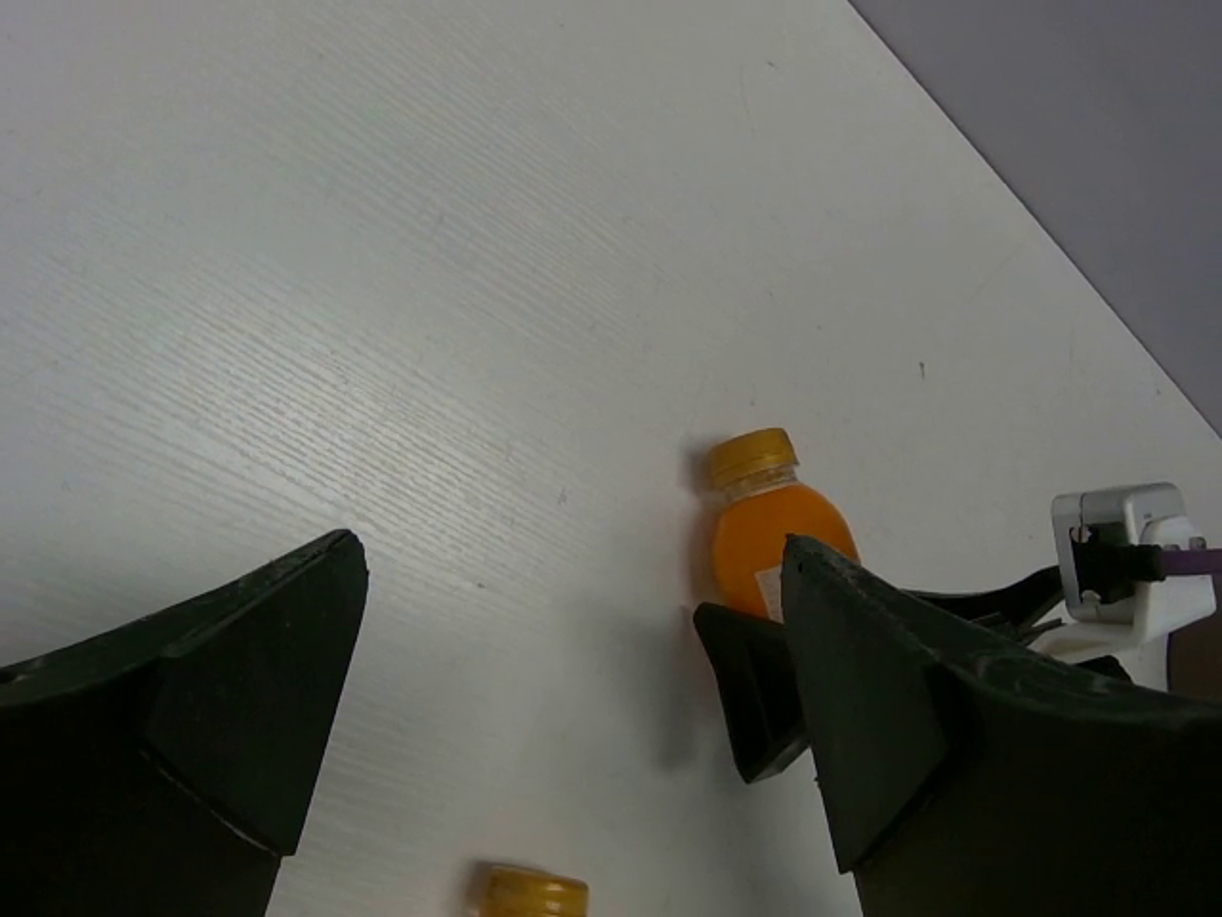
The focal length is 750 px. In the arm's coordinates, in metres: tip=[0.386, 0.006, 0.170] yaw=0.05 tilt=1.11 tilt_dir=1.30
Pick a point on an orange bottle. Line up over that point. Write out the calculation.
Orange bottle: pixel (770, 505)
Where the gripper would land: (361, 557)
Offset right in the image ~ 0.163 m
Offset up in the image ~ 0.024 m
Image right, in the arm's axes = (cos(yaw), sin(yaw)) = (cos(0.05), sin(0.05)) = (0.999, 0.050)
Image up, in the arm's axes = (-sin(yaw), cos(yaw)) = (-0.050, 0.999)
Move = offset right * image right + offset up * image up = 0.163 * (0.999, 0.050) + 0.024 * (-0.050, 0.999) = (0.162, 0.032) m
Target = tip + move = (0.386, 0.006) + (0.162, 0.032) = (0.548, 0.038) m
Length of the move = sqrt(0.162**2 + 0.032**2) = 0.165 m
Lined up to begin with (within 0.02 m)? 0.165 >= 0.02, so no
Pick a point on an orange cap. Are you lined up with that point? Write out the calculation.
Orange cap: pixel (760, 449)
Where the gripper would land: (361, 557)
Offset right in the image ~ 0.164 m
Offset up in the image ~ 0.049 m
Image right, in the arm's axes = (cos(yaw), sin(yaw)) = (cos(0.05), sin(0.05)) = (0.999, 0.050)
Image up, in the arm's axes = (-sin(yaw), cos(yaw)) = (-0.050, 0.999)
Move = offset right * image right + offset up * image up = 0.164 * (0.999, 0.050) + 0.049 * (-0.050, 0.999) = (0.161, 0.057) m
Target = tip + move = (0.386, 0.006) + (0.161, 0.057) = (0.547, 0.063) m
Length of the move = sqrt(0.161**2 + 0.057**2) = 0.171 m
Lined up (within 0.02 m)? 0.171 >= 0.02, so no
